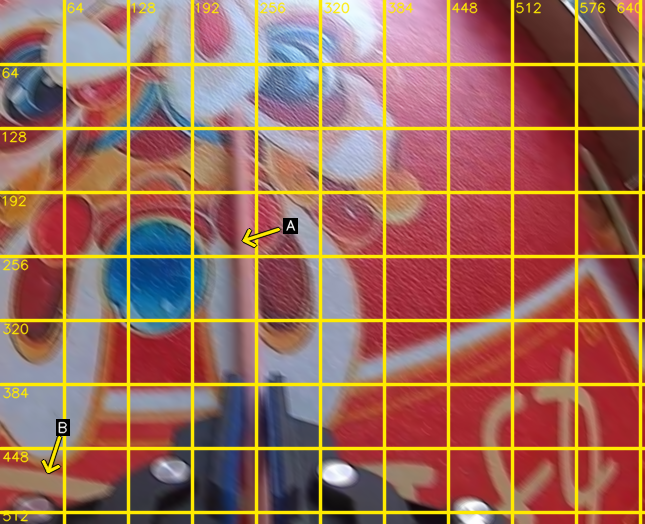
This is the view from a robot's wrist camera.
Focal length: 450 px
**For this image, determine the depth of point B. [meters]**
Roughly 0.105 metres.

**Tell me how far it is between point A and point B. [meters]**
The distance is about 0.099 metres.

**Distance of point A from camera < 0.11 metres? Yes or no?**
no

